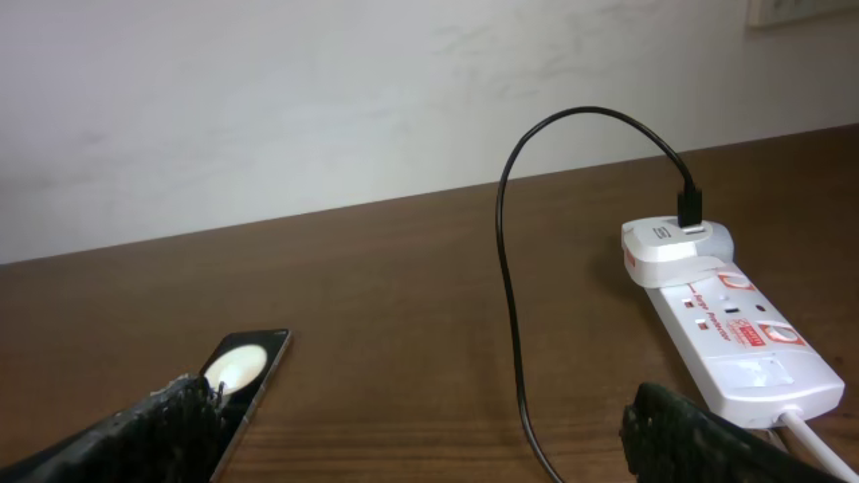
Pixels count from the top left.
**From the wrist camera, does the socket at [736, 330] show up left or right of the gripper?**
right

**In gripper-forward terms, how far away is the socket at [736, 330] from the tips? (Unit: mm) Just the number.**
154

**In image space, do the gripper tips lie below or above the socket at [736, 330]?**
below

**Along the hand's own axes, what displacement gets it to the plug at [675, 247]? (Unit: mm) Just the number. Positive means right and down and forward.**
(178, 63, 210)

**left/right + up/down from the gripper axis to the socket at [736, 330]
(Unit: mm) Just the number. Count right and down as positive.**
(195, 94)

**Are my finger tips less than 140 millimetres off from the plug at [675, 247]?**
no

